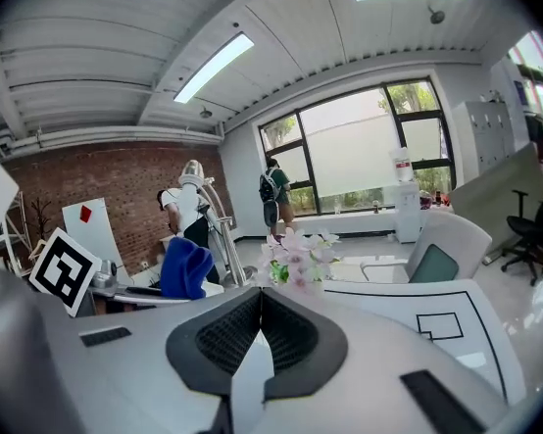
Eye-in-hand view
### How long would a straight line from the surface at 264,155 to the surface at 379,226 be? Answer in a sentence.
The segment joining the surface at 264,155 and the surface at 379,226 has a length of 2.63 meters.

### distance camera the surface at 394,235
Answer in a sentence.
From the lens, the surface at 394,235 is about 1.98 meters away.

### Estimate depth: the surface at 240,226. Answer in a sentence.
The estimated depth of the surface at 240,226 from the camera is 3.74 meters.

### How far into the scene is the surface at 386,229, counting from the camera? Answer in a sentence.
The picture puts the surface at 386,229 at a depth of 2.08 meters.

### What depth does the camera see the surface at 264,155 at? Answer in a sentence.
The surface at 264,155 has a depth from the camera of 3.11 meters.

